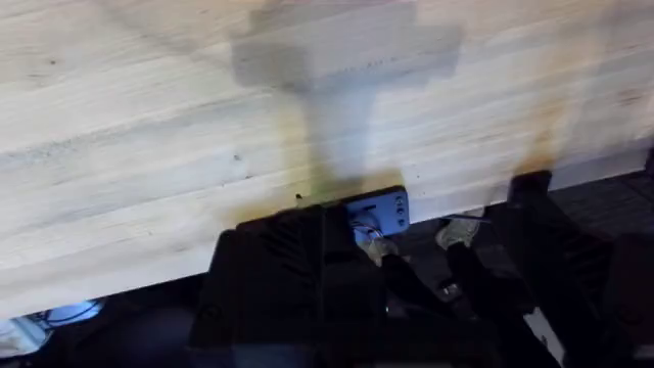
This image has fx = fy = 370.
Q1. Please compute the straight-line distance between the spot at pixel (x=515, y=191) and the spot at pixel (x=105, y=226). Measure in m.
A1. 0.470 m

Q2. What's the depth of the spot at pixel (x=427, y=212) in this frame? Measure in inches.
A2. 18.1 in

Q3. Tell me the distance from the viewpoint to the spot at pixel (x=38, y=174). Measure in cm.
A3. 35.0 cm

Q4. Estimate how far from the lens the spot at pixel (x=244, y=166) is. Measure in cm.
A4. 37.6 cm

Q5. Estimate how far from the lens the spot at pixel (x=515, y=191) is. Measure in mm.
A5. 446 mm

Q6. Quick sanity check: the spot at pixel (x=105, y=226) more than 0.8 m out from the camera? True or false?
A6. False

